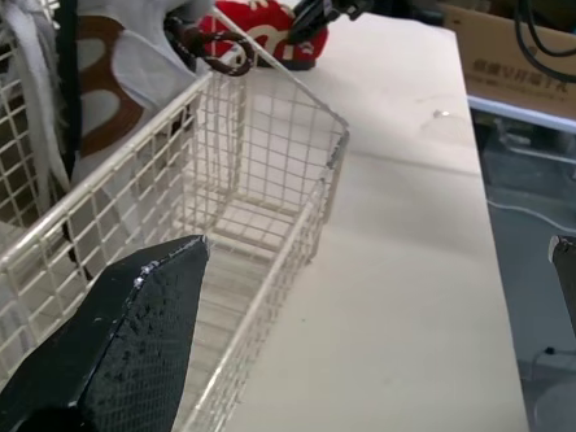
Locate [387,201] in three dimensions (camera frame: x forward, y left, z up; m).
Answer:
(0.402, -0.079, 0.012)

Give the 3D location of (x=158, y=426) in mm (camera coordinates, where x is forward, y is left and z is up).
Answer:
(76, 18, -30)

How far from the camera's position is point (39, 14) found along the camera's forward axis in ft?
0.67

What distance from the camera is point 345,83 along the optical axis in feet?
1.71

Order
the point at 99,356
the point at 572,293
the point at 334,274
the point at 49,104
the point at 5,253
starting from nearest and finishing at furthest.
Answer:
the point at 99,356 < the point at 572,293 < the point at 5,253 < the point at 49,104 < the point at 334,274

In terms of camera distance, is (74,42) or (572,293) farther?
(74,42)

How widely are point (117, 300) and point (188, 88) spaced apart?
0.16 metres

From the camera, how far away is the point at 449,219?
0.40 meters

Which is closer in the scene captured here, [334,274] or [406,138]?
[334,274]

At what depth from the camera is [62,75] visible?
22.0 centimetres

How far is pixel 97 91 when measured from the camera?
0.22 meters

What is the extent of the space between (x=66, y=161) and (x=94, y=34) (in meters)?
0.05

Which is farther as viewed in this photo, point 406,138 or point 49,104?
point 406,138

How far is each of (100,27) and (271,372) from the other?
18.5 centimetres

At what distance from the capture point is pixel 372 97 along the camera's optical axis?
50.8 cm

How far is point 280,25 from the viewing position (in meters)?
0.50

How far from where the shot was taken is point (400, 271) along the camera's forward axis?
349 mm

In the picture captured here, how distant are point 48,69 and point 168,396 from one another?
0.563 ft

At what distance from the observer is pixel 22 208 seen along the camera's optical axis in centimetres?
26.1

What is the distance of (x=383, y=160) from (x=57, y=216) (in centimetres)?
31.7

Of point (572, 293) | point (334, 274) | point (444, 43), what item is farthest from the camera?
point (444, 43)

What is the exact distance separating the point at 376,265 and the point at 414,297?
0.112 feet

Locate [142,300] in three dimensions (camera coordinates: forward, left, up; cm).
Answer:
(7.2, 2.0, -1.1)
